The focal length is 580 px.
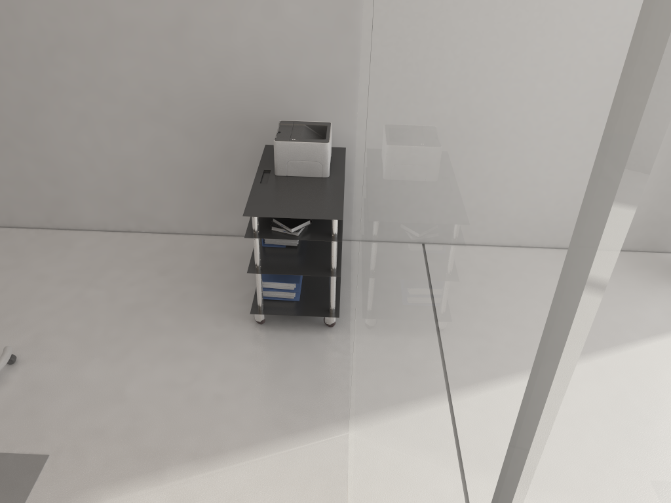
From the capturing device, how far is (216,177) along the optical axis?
4378 millimetres

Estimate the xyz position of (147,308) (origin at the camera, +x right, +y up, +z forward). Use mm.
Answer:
(-1267, -381, 3907)

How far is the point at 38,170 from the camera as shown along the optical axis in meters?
4.39

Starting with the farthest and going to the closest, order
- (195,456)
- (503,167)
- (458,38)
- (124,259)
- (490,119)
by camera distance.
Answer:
(124,259) → (195,456) → (458,38) → (490,119) → (503,167)

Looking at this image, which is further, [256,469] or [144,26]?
[144,26]

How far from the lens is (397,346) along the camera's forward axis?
0.71 m

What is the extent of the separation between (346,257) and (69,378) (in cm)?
209

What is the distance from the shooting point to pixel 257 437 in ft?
10.0

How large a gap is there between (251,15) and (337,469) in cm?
278

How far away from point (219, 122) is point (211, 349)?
5.31ft

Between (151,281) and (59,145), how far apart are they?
123 centimetres

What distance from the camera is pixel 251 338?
3.69m

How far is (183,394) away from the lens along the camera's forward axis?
329cm

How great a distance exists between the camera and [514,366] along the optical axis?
0.78ft

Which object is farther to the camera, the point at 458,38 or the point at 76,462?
the point at 76,462

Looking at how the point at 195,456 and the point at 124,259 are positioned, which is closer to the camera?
the point at 195,456

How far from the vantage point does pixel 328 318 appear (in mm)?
3739

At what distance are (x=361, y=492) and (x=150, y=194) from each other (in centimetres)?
353

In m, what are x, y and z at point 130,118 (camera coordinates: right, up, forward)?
(-1.46, 0.94, 4.14)

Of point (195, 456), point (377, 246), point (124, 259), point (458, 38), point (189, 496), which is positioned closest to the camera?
point (458, 38)

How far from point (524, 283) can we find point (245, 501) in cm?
284

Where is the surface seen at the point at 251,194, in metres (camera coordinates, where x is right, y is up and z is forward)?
(-0.50, 0.34, 3.48)

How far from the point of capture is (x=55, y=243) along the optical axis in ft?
14.8
